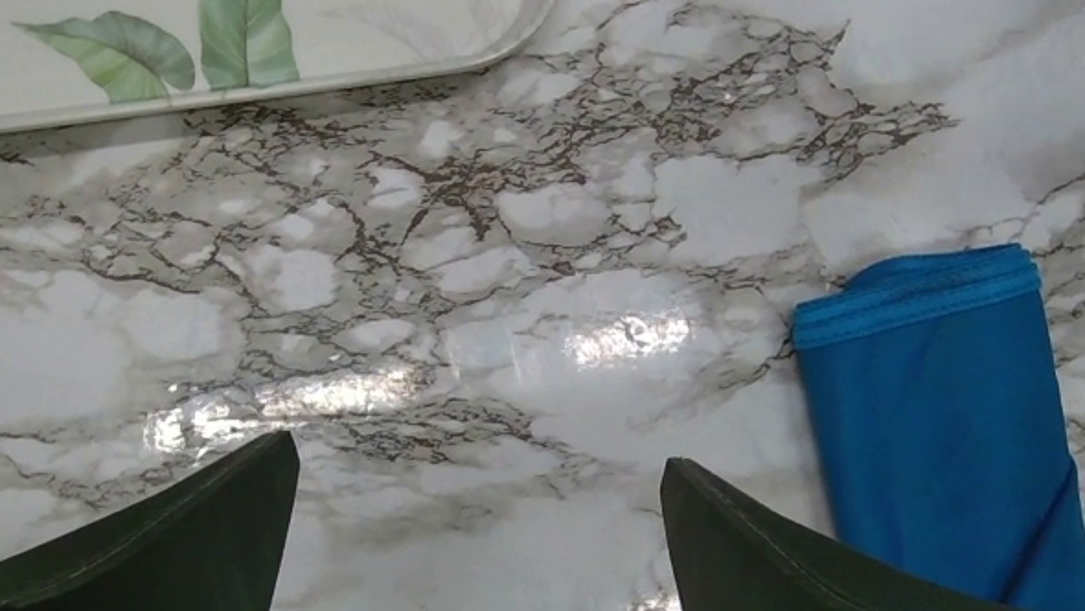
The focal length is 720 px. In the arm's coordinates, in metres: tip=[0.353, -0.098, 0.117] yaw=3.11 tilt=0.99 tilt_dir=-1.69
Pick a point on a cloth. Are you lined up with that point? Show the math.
Cloth: pixel (927, 359)
Where the gripper would land, going straight down: (445, 474)
Offset right in the picture: about 0.166 m
Offset up in the picture: about 0.039 m
Picture right, in the arm's axes = (cos(yaw), sin(yaw)) = (cos(3.11), sin(3.11)) = (-1.000, 0.032)
Picture up, in the arm's axes = (-sin(yaw), cos(yaw)) = (-0.032, -1.000)
Move = offset right * picture right + offset up * picture up = 0.166 * (-1.000, 0.032) + 0.039 * (-0.032, -1.000) = (-0.167, -0.034) m
New position = tip + move = (0.353, -0.098) + (-0.167, -0.034) = (0.186, -0.132) m
Distance to move = sqrt((-0.167)^2 + (-0.034)^2) = 0.170 m
Lined up (within 0.02 m)? 0.170 >= 0.02, so no
